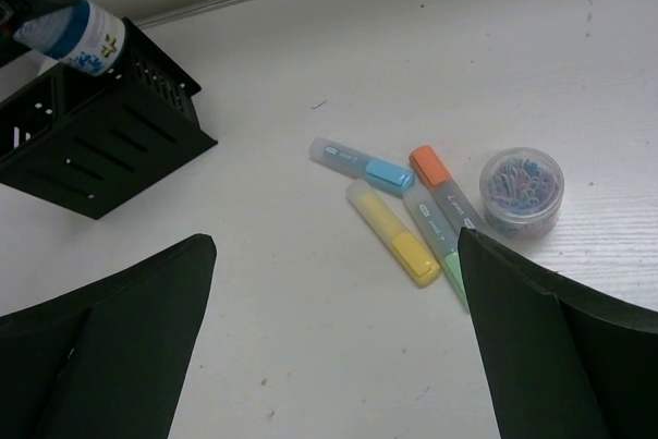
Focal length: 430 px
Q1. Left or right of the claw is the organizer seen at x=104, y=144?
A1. left

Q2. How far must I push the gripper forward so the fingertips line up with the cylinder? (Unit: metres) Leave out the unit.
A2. 0.252

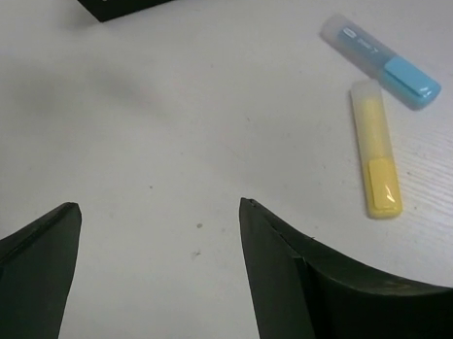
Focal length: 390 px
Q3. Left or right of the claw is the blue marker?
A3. right

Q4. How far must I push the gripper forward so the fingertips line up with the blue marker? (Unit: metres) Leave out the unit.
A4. 0.187

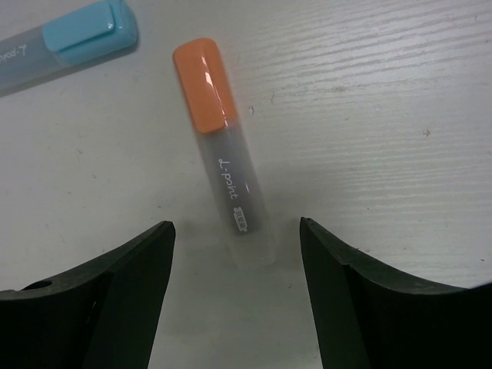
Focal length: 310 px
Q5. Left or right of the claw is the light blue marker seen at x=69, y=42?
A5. left

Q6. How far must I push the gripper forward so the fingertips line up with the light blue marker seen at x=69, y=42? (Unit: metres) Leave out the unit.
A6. 0.073

